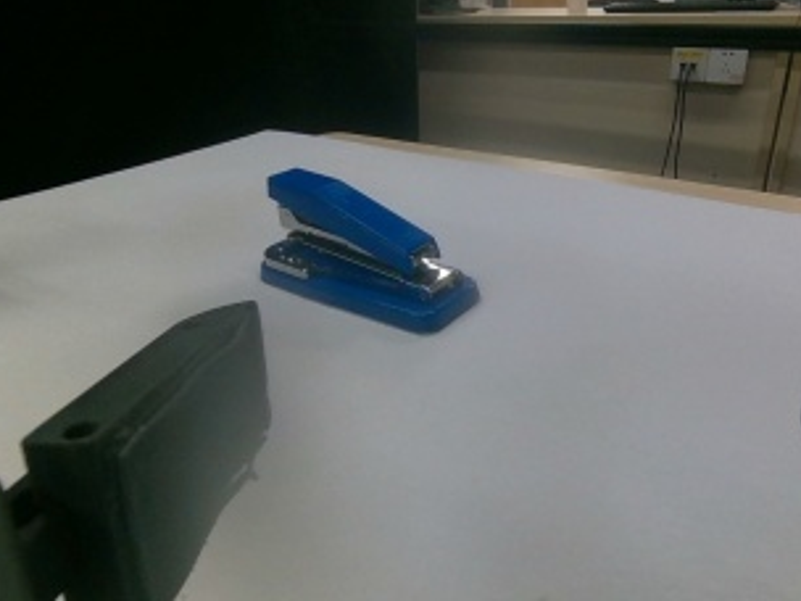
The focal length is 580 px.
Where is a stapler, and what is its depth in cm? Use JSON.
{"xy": [351, 262], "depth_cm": 31.4}
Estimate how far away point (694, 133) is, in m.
1.462
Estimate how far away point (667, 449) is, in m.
0.208
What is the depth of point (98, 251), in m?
0.395
